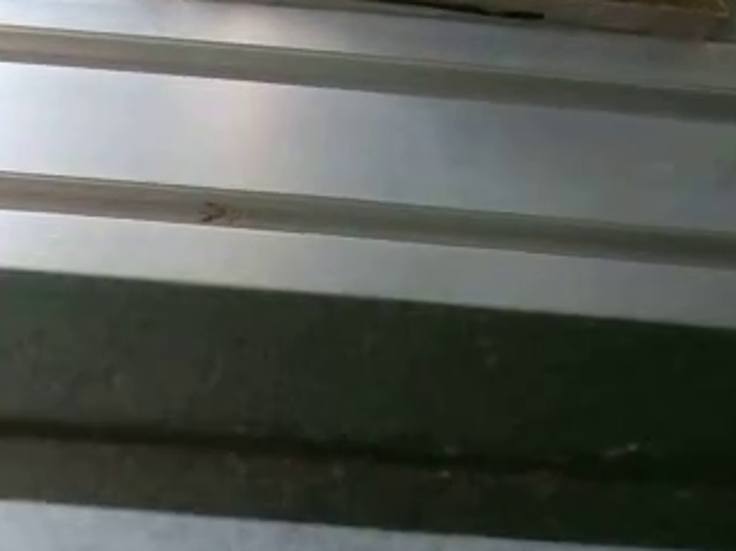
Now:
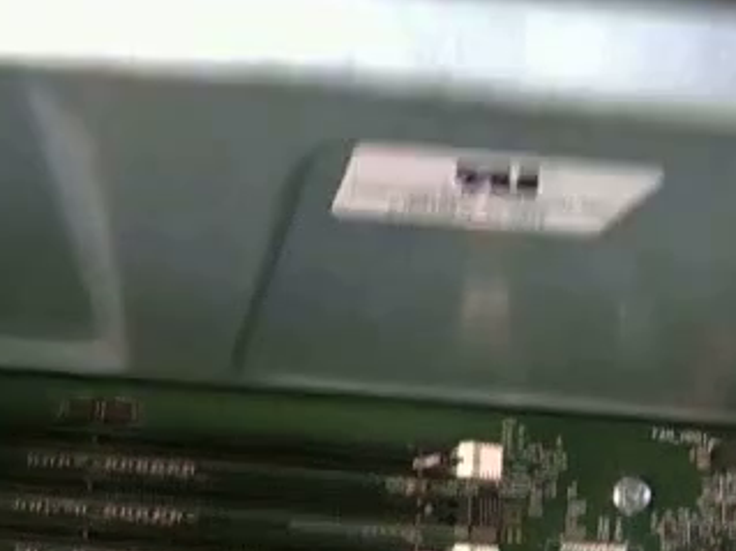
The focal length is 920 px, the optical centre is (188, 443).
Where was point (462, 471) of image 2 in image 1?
out of view
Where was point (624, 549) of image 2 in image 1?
out of view
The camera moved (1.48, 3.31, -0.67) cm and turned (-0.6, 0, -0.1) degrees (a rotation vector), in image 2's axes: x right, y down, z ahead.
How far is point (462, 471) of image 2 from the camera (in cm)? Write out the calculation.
In image 1: out of view, so can't triangulate
Depth by eye ≈ 18.6 cm
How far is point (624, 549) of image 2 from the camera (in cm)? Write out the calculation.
In image 1: out of view, so can't triangulate
Depth by eye ≈ 20.0 cm
